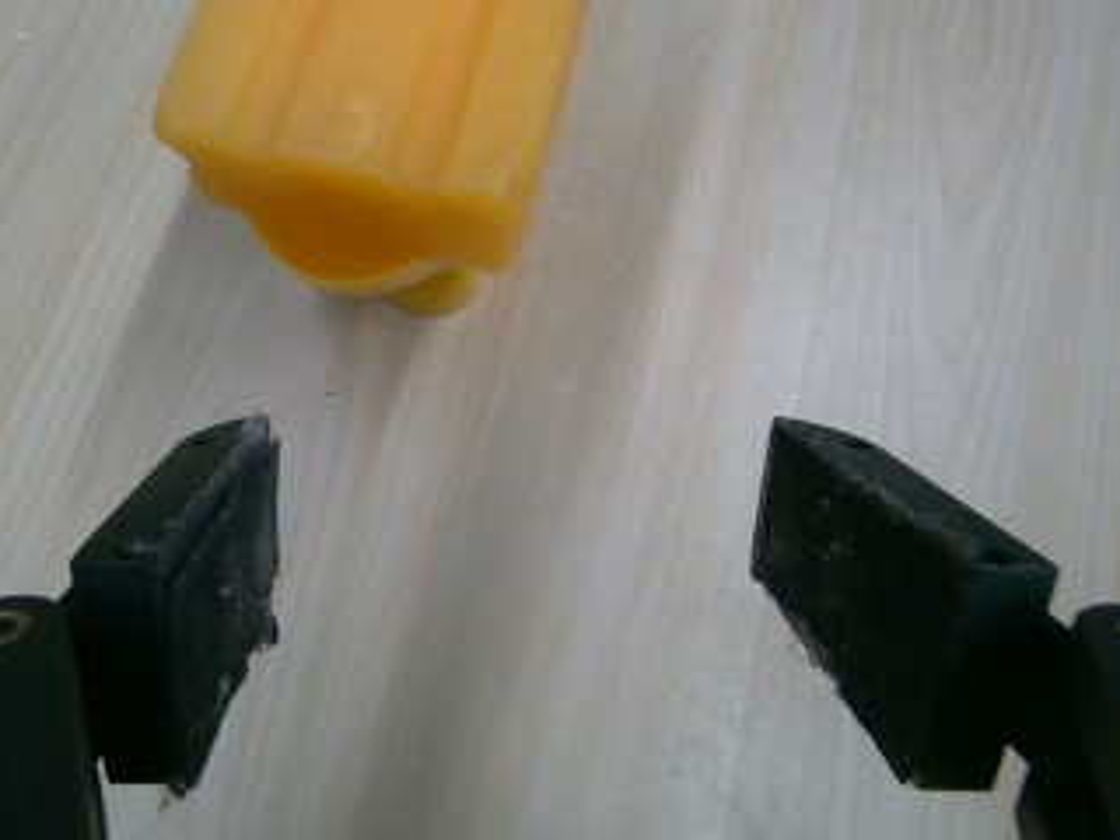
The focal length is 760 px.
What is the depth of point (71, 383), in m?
0.22
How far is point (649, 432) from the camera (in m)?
0.21
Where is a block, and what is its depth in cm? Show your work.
Pixel: (386, 131)
Edges: (183, 157), (544, 157)
Size in pixels = 544 − 183 = 361 px
True size ≈ 6.7 cm
Depth = focal length × true size ÷ size in pixels = 760 × 6.7 ÷ 361 = 14.1 cm
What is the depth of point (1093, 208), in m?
0.22
